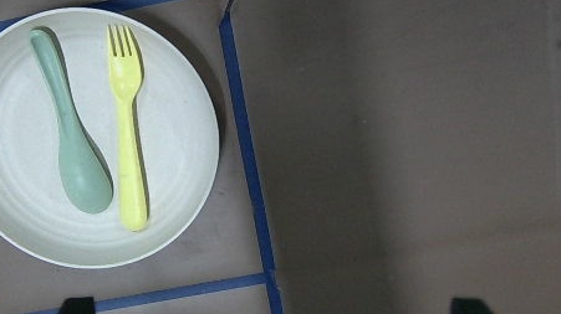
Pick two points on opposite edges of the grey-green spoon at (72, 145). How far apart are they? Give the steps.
Physical size ≈ 14.6 cm
Edge pixels: (30, 37), (98, 212)
Size in pixels = √((98 - 30)² + (212 - 37)²) = 188 px
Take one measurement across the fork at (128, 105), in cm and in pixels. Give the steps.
Physical size ≈ 15.8 cm
Edge pixels: (122, 26), (138, 229)
Size in pixels = √((138 - 122)² + (229 - 26)²) = 204 px
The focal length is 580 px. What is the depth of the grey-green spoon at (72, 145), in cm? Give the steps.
Distance from the camera = focal length · physical size / size in pixels = 580 · 14.6 / 188 = 45.0 cm
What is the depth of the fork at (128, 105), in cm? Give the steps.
Distance from the camera = focal length · physical size / size in pixels = 580 · 15.8 / 204 = 44.9 cm
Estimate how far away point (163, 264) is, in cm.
48.2
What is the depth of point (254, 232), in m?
0.47
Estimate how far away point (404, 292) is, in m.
0.48
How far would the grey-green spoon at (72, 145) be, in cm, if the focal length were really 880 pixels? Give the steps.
Distance from the camera = focal length · physical size / size in pixels = 880 · 14.6 / 188 = 68.3 cm
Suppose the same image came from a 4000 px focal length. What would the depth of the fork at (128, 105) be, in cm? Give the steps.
Distance from the camera = focal length · physical size / size in pixels = 4000 · 15.8 / 204 = 309.8 cm
